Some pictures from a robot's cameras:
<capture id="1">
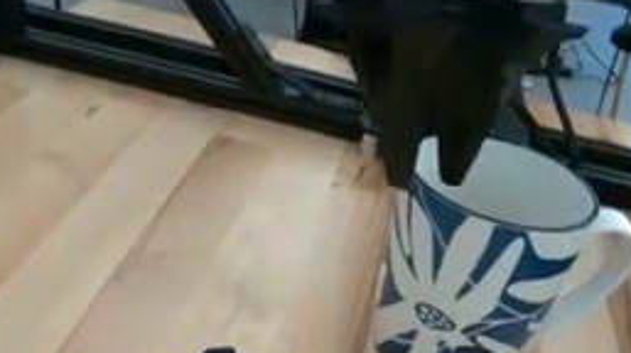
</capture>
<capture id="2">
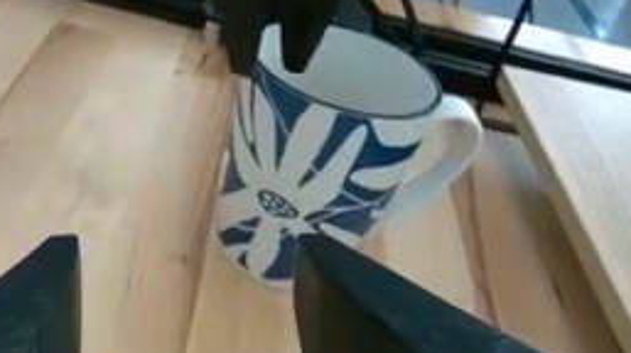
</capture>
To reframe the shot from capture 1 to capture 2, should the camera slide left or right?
Right
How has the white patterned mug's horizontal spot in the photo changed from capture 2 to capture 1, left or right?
Right
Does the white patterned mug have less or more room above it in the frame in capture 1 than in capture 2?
More
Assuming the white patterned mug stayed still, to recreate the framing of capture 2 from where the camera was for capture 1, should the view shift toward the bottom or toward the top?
Toward the bottom
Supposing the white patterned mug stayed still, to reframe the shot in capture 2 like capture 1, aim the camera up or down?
Up
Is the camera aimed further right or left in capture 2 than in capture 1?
Right
